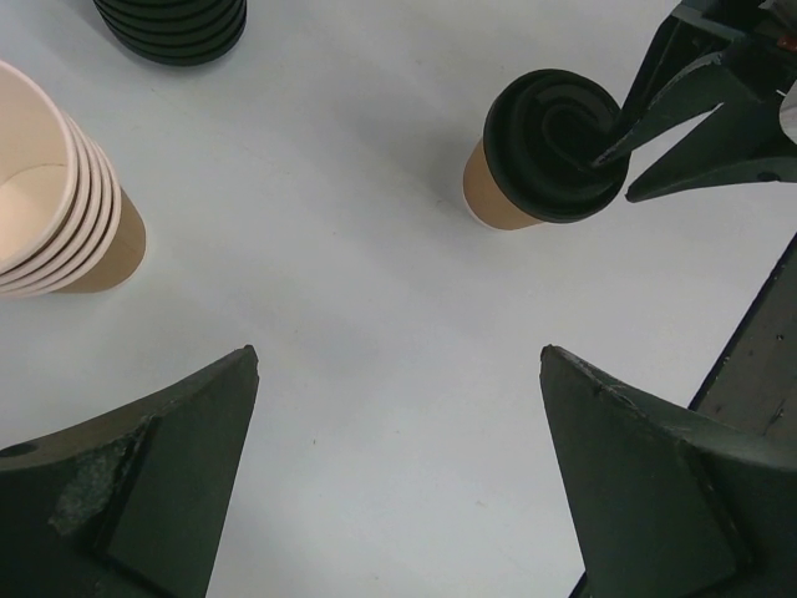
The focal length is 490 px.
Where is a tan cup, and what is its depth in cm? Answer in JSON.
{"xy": [493, 211], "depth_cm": 32.4}
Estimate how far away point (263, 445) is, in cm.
31.3
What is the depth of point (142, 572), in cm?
8.4
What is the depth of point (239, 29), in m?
0.316
